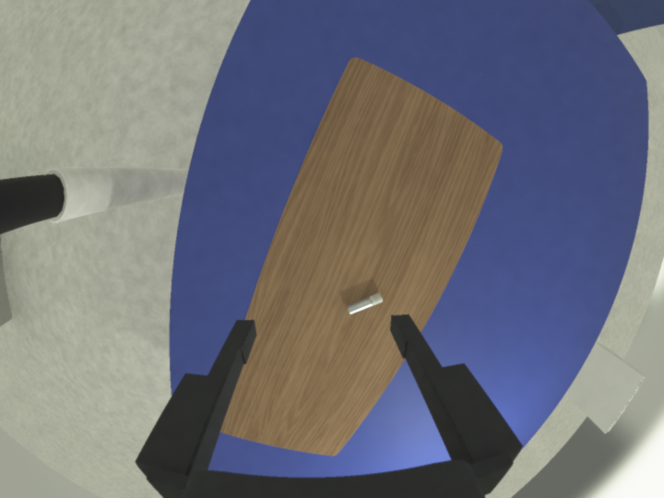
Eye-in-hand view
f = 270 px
Q: How far is the spot at pixel [521, 389] from me, looking through this camera?
A: Approximately 20.2 in
Q: Of the battery at [364, 303] and the spot at pixel [279, 124], which one is farther from the camera?
A: The battery at [364, 303]
Q: What is the depth value of the spot at pixel [123, 327]?
A: Approximately 44.3 in
Q: In this picture, how far from the camera is the spot at pixel [572, 398]?
A: Approximately 57.3 in
